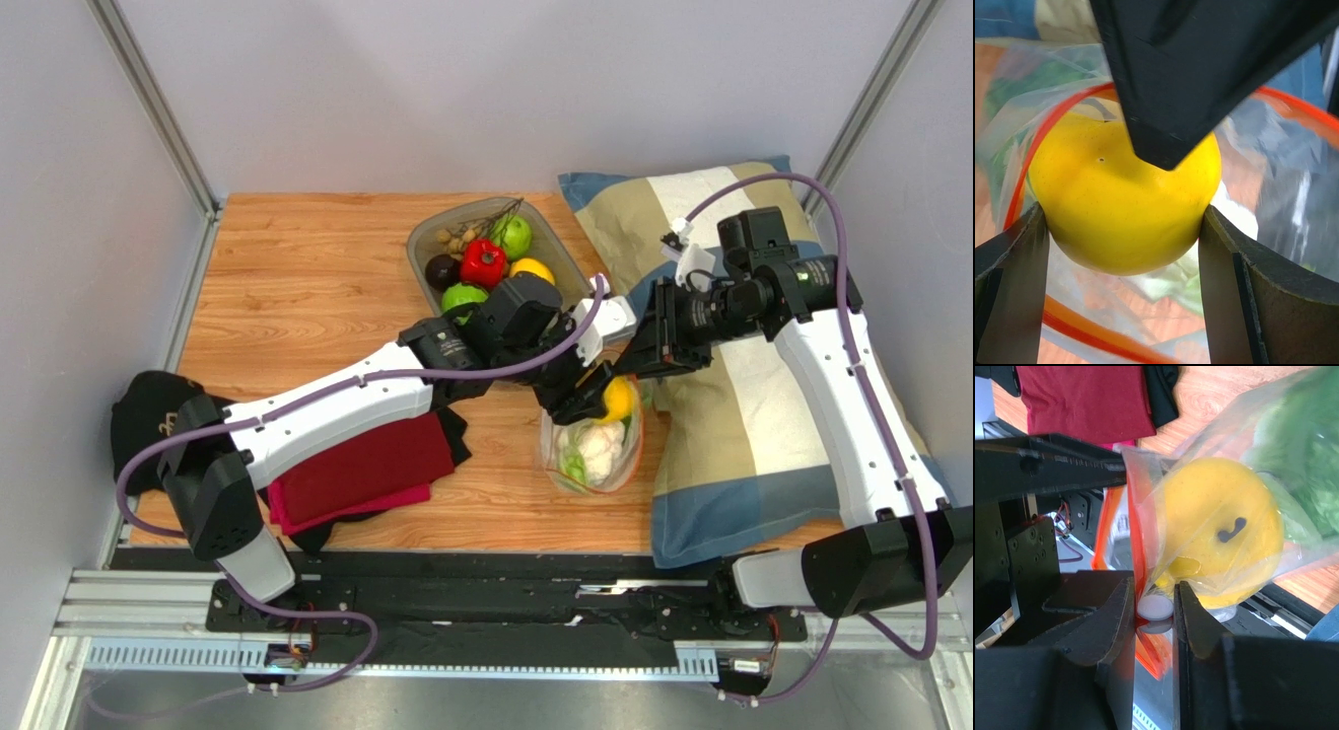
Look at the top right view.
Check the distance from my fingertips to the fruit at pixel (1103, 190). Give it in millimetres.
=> My estimate: 33 millimeters.
